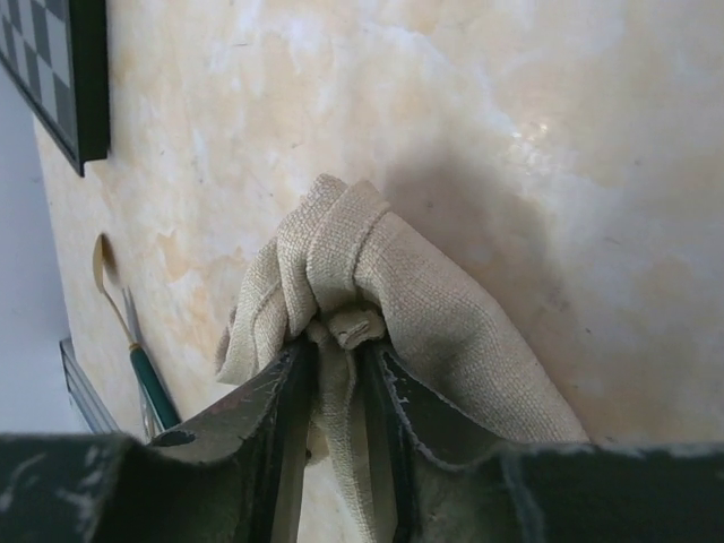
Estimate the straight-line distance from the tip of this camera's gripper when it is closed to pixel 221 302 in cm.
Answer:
11.1

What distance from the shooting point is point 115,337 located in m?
0.409

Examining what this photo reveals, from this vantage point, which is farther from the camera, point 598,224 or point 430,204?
point 430,204

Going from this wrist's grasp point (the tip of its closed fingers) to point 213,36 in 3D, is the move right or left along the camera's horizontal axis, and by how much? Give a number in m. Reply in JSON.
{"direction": "left", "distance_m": 0.052}

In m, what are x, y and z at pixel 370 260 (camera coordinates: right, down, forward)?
(0.002, -0.003, 0.116)

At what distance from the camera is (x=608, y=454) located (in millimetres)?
33

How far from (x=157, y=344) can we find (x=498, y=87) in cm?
29.3

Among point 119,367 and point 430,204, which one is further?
point 119,367

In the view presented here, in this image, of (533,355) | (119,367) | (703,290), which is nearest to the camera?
(703,290)

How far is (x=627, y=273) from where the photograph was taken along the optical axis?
0.098 metres

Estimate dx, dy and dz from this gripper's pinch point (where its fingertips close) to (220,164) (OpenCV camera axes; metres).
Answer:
(-0.055, -0.068, 0.064)

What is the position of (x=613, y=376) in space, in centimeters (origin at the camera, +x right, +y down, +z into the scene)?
(5.3, 2.2, 10.4)

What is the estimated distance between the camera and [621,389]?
0.341ft

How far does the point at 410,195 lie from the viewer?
136 millimetres

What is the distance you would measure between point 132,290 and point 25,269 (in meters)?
0.322

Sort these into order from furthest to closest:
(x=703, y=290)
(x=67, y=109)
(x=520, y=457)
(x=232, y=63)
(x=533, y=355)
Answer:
(x=67, y=109) → (x=232, y=63) → (x=533, y=355) → (x=703, y=290) → (x=520, y=457)

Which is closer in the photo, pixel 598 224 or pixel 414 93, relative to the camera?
pixel 598 224

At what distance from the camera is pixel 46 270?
0.581 m

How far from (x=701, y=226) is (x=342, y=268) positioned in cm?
7.2

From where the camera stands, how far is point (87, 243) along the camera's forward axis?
41.6 cm

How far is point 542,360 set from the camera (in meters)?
0.116

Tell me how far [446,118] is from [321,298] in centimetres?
5.5

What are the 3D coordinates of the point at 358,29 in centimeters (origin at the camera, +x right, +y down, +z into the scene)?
(-0.1, -6.8, 13.7)

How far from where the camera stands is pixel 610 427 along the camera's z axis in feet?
0.352

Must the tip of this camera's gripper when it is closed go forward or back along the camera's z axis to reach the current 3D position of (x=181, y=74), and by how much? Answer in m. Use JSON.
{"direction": "forward", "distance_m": 0.072}

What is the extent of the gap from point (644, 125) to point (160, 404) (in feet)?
1.071
